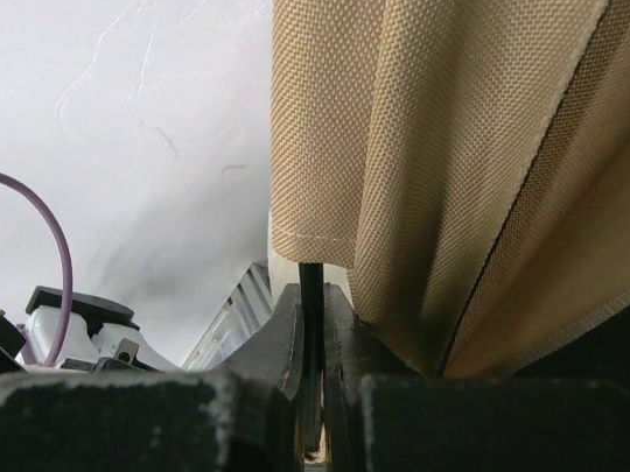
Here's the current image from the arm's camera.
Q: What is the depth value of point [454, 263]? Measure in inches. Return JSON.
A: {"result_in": 5}
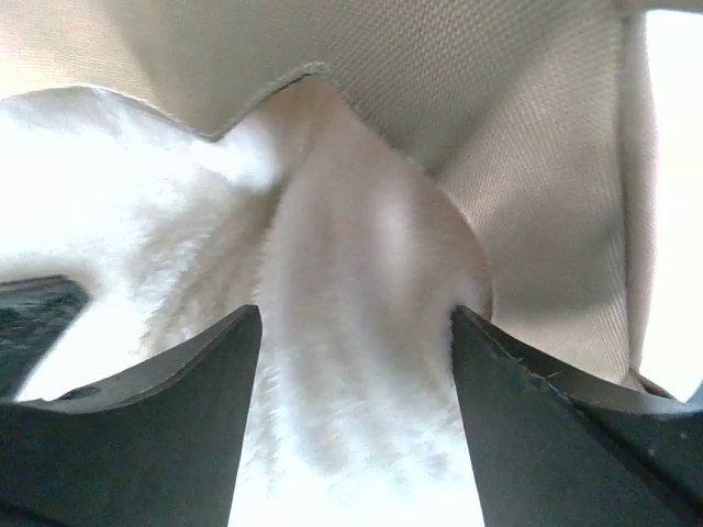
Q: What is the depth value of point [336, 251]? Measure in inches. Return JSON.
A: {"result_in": 6}
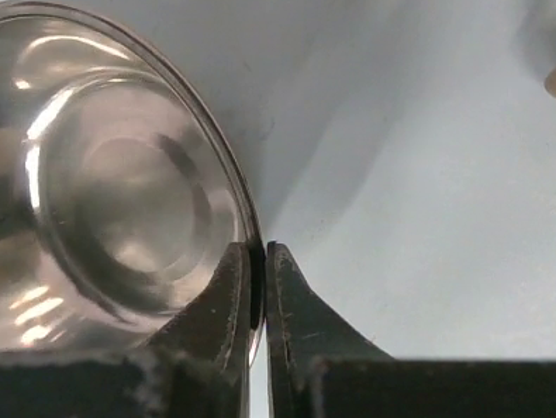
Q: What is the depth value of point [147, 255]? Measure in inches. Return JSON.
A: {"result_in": 8}
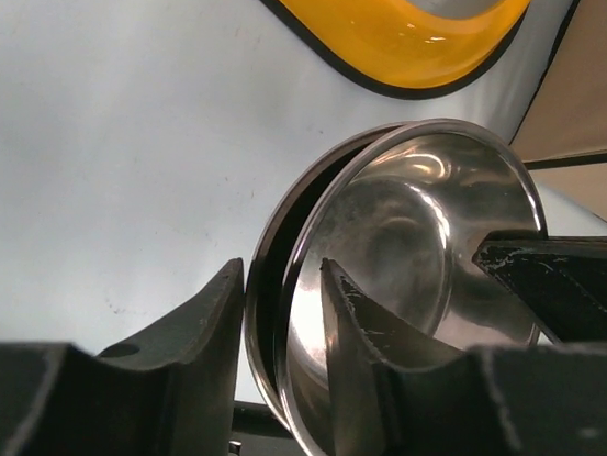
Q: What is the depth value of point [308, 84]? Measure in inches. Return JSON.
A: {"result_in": 11}
